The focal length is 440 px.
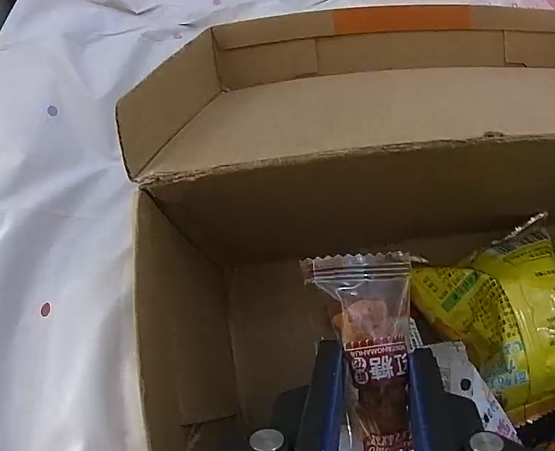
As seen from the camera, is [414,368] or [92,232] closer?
[414,368]

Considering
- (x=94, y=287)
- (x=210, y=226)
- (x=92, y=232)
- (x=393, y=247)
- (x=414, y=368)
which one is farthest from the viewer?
(x=92, y=232)

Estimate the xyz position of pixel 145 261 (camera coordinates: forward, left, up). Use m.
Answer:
(0.140, 0.044, -0.011)

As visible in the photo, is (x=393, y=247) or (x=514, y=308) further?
(x=393, y=247)

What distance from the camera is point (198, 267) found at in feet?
0.623

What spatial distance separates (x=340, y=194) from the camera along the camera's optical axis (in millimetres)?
163

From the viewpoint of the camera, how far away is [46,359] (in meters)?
0.261

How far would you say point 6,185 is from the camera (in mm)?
296

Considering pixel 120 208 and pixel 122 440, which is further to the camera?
pixel 120 208

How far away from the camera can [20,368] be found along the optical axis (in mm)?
261

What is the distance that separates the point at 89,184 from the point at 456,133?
29.0cm

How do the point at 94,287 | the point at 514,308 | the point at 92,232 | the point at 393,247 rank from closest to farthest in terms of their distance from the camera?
1. the point at 514,308
2. the point at 393,247
3. the point at 94,287
4. the point at 92,232

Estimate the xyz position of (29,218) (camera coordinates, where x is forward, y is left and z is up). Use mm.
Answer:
(294, 192, 8)

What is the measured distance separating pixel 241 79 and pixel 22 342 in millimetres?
244

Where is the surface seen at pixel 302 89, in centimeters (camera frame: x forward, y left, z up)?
(24.3, -1.2, 7.9)

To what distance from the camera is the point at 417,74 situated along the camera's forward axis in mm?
244

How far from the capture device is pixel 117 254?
294 millimetres

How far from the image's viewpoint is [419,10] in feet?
0.874

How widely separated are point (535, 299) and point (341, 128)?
0.340ft

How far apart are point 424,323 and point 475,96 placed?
0.110 meters

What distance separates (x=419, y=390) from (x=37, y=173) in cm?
32.8

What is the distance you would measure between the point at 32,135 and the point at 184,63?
18.6cm

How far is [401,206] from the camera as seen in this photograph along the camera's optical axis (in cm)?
17.7
